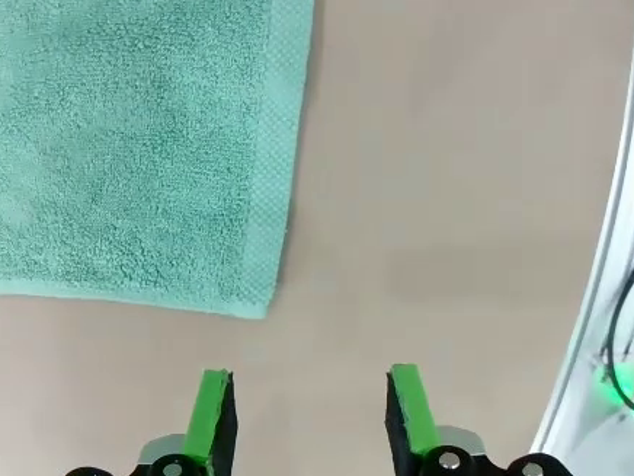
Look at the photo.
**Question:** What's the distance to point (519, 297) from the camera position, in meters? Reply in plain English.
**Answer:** The camera sees point (519, 297) at a depth of 0.241 m.

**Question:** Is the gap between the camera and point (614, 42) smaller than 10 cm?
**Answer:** No

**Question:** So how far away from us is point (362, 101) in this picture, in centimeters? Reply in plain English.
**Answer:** Point (362, 101) appears at a camera distance of 20.8 cm.

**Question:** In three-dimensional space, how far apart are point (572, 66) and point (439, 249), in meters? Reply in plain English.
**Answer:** Between point (572, 66) and point (439, 249), the distance is 0.103 m.

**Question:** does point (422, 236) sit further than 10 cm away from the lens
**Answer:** Yes

